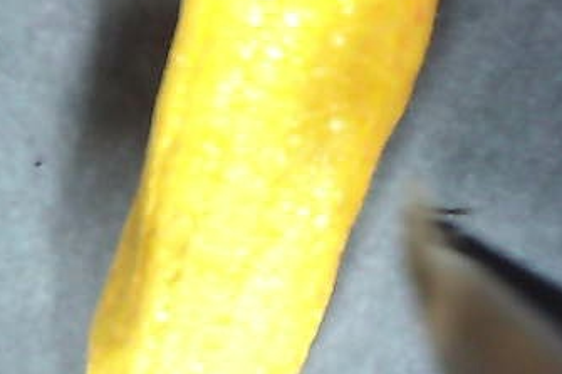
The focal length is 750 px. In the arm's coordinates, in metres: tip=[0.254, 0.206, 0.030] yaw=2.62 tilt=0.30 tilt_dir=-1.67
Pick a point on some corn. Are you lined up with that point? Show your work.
Corn: pixel (264, 165)
Spot straight below the gripper: (188, 224)
Error right in the picture ≈ 0.013 m
Error up in the picture ≈ 0.015 m
Picture right, in the arm's axes = (cos(yaw), sin(yaw)) = (cos(2.62), sin(2.62)) = (-0.867, 0.498)
Picture up, in the arm's axes = (-sin(yaw), cos(yaw)) = (-0.498, -0.867)
Move = error right · picture right + error up · picture up = 0.013 · (-0.867, 0.498) + 0.015 · (-0.498, -0.867) = (-0.019, -0.007) m
Goal = tip + move = (0.254, 0.206) + (-0.019, -0.007) = (0.235, 0.199) m
Distance to move = √((-0.019)² + (-0.007)²) = 0.02025 m
Lined up (within 0.02 m)? 0.02025 ≥ 0.02, so no
